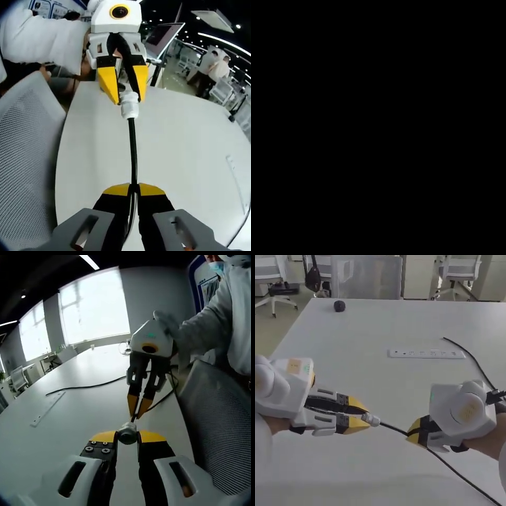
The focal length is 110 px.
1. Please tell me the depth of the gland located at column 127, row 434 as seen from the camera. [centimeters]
Looks like 11cm.
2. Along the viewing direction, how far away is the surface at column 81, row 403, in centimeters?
The camera is 46cm from the surface at column 81, row 403.
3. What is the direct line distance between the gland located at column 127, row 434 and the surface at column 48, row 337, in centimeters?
It comes to 369cm.
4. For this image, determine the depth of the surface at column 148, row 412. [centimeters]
About 36cm from the camera.
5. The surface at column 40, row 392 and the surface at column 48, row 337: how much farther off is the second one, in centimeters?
Roughly 197cm.
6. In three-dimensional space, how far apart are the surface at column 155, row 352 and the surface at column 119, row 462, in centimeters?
roughly 26cm
